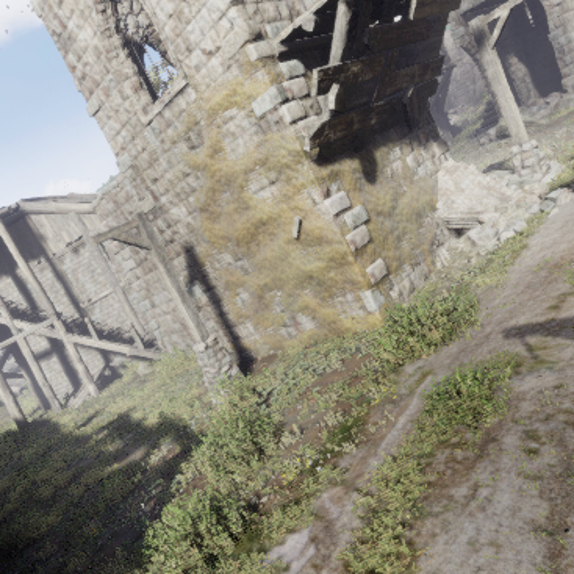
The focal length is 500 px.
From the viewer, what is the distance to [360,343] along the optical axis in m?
11.1

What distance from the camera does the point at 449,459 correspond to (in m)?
5.93

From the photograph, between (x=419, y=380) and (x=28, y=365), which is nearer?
(x=419, y=380)

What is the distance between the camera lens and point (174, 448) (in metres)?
11.9

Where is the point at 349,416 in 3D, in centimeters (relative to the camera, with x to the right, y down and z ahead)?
(97, 211, 804)

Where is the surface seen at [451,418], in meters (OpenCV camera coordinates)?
(2.10, 1.73, 6.62)

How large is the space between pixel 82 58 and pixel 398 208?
363 inches

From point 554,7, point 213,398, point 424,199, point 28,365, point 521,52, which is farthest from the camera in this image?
point 521,52

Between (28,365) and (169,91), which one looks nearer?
(169,91)

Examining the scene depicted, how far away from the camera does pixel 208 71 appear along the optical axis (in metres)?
11.1

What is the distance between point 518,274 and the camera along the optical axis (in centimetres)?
994

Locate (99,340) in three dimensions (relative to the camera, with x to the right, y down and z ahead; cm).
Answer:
(-904, 258, 2305)

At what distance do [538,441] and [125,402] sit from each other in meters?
15.8

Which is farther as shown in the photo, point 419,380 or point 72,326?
point 72,326

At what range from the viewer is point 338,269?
1120cm

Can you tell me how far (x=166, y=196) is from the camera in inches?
539

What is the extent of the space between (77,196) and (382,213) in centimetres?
2258

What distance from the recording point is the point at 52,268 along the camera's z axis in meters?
25.1

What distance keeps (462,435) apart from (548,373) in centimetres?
141

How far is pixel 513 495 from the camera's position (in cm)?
496

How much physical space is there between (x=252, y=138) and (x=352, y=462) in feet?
23.9

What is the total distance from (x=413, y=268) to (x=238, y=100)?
5585 millimetres

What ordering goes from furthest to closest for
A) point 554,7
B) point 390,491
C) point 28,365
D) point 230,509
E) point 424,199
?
point 28,365
point 554,7
point 424,199
point 230,509
point 390,491
